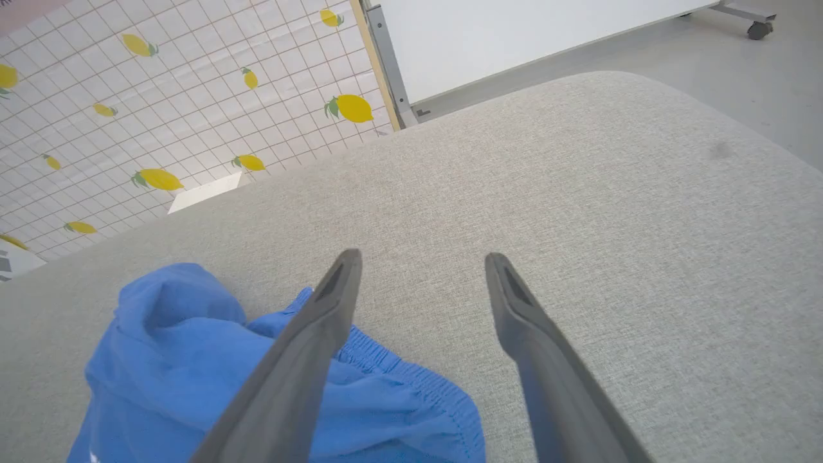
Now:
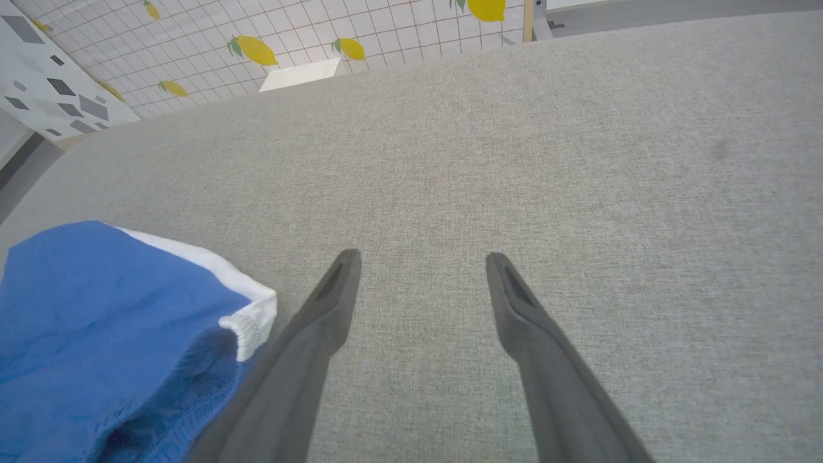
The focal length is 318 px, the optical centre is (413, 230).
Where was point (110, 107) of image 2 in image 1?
[13, 257]
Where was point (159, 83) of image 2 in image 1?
[65, 225]
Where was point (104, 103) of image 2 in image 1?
[6, 255]
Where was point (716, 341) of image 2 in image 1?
[450, 318]
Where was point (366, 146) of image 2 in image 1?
[234, 245]
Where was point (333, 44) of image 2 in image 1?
[232, 161]
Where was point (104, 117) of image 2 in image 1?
[7, 269]
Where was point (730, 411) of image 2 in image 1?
[459, 360]
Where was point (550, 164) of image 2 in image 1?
[357, 230]
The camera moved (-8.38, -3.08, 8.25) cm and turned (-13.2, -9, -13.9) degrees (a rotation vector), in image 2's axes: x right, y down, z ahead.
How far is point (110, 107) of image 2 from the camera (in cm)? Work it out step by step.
In image 1: (13, 257)
Lens distortion: too large to triangulate
Depth by eye ≈ 101.9 cm
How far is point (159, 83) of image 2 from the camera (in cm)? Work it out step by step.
In image 1: (65, 225)
Lens distortion: too large to triangulate
Depth by eye ≈ 93.0 cm
